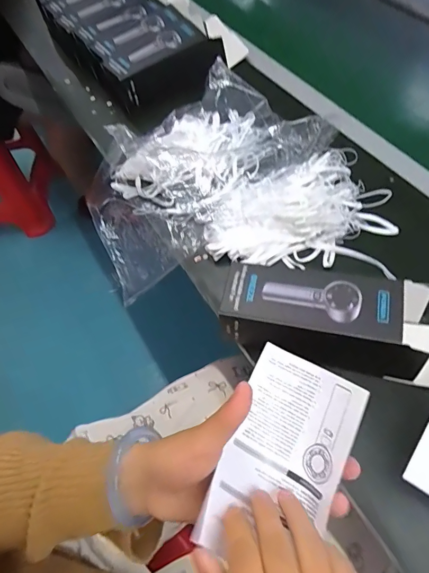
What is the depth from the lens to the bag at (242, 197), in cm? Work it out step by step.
Edge pixels: (89, 197), (390, 197)
True size parallel to the image plane ≈ 39.4 cm
Size in the image = 390 - 89 = 301 px
Focal length ≈ 400 px
Depth = focal length × true size / size in the image = 400 × 39.4 / 301 = 52.4 cm
